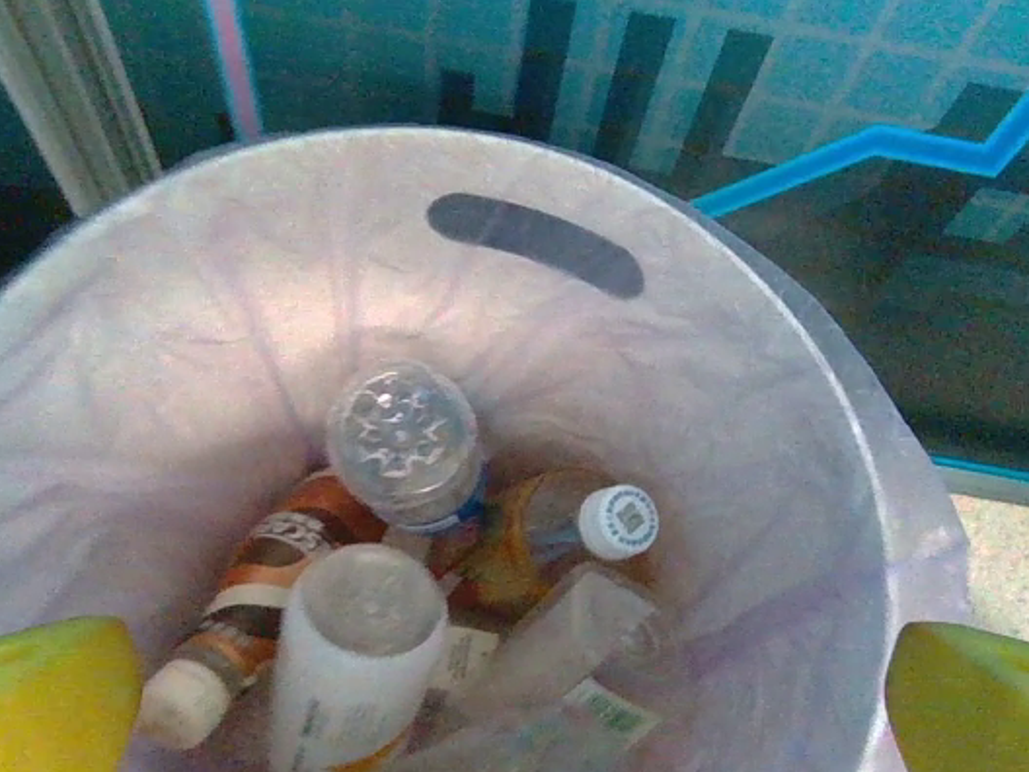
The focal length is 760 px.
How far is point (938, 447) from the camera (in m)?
0.582
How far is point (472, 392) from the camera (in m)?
0.372
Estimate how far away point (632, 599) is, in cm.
33.0
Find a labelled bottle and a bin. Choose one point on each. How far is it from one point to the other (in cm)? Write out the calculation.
Labelled bottle: pixel (558, 521), depth: about 35.0 cm
Bin: pixel (137, 394), depth: about 27.8 cm
Offset in the image plane: about 17.1 cm
Depth offset = 35.0 - 27.8 = 7.2 cm
Total distance = sqrt(offset in the image plane^2 + depth offset^2) = sqrt(17.1^2 + 7.2^2) = 18.6 cm
